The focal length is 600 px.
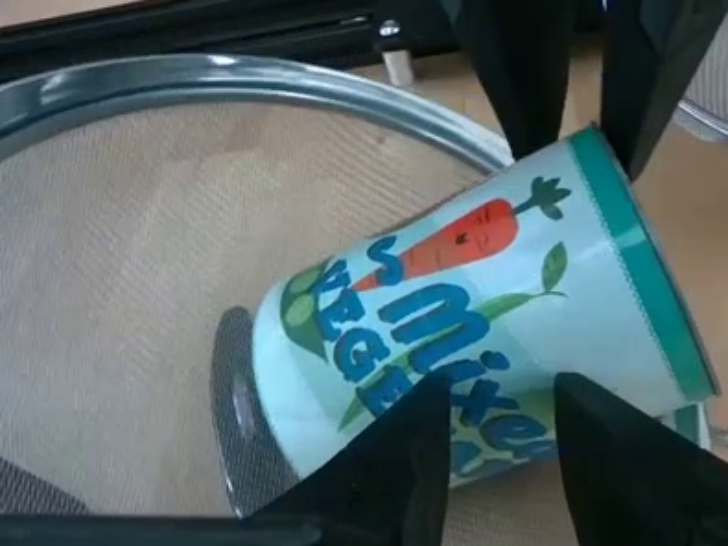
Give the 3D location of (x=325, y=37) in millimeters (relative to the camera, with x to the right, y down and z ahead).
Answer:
(-17, -112, 294)

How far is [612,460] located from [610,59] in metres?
0.07

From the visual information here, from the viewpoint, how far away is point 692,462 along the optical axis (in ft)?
0.21

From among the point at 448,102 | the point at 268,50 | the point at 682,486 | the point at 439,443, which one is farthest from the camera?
the point at 268,50

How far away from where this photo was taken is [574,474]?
0.09m

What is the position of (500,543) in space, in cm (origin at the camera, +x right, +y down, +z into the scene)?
(3.4, 6.7, 14.1)

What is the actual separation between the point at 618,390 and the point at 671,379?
1.0 cm

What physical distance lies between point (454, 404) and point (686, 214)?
0.399ft

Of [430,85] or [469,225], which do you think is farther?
[430,85]

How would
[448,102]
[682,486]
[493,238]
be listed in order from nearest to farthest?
[682,486] < [493,238] < [448,102]

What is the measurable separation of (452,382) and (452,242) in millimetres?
27

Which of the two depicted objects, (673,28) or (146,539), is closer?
(146,539)

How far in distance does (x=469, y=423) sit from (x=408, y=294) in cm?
2.8

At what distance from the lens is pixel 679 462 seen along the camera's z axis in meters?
0.07

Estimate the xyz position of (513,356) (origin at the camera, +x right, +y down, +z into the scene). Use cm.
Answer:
(2.8, 1.6, 10.8)

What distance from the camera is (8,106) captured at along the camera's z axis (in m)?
0.17

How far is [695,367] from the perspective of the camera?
0.10m

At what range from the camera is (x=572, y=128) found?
22.9 cm

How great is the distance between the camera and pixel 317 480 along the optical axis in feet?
0.22

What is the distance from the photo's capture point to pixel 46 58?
356mm

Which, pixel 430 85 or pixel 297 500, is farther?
pixel 430 85

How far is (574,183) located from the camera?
0.11m

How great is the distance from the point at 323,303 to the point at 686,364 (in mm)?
73
